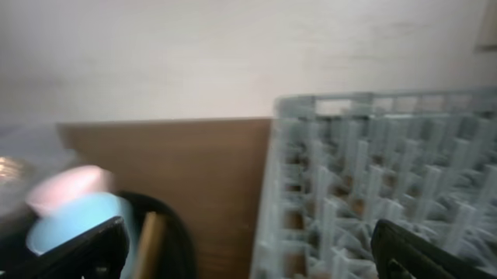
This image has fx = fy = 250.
Query: Panning which way, right or left, would be sensible if you want the blue cup @ (80, 215) centred in the shot?
A) left B) right
Result: A)
Query: Seen from the wrist camera, if the pink cup @ (83, 180) were carried over to a box held by the gripper, which way would the pink cup @ (83, 180) move, left or right?
A) left B) right
Result: B)
Query: If we cropped this photo down to only its right half, would the pink cup @ (83, 180) still be in it?
A) yes B) no
Result: B)
Query: If the robot turned its wrist camera as little as possible so that the blue cup @ (80, 215) ended up dead centre, would it turn right or left?
A) left B) right
Result: A)
